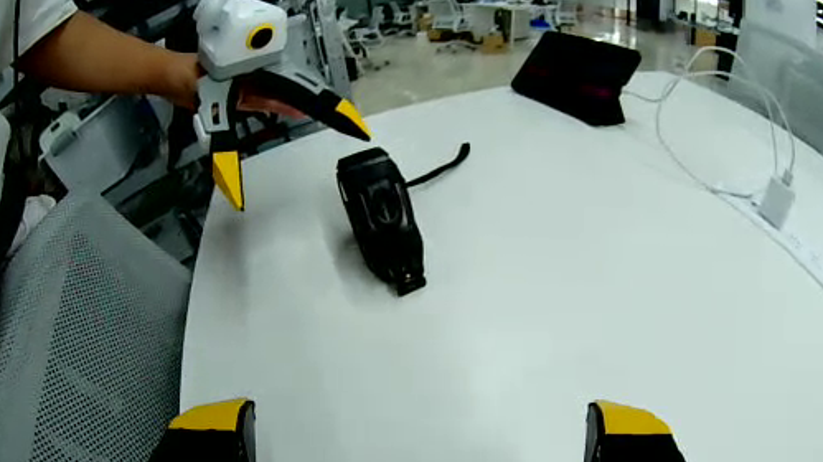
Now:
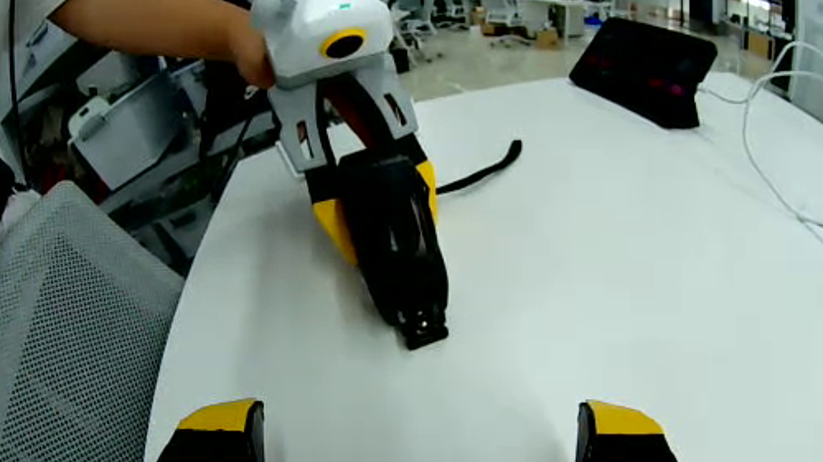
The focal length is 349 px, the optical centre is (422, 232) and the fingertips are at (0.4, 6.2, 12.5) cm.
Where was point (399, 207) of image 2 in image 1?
[388, 191]
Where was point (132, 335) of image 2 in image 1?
[152, 324]
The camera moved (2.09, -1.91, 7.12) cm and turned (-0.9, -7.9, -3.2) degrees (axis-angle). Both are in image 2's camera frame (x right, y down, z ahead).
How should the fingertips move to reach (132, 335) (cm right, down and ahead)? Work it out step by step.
Match in image 1: (152, 324)
Lens distortion: too large to triangulate
Depth by eye ~ 19.8 cm
Right of the camera ~ -23.1 cm
Down from the camera ~ 8.2 cm
Offset = (right, down, depth) - fingertips = (-23.1, 8.2, 19.8) - (0.4, 6.2, 12.5) = (-23.5, 2.0, 7.3) cm
Is that point where the fingertips would close? no
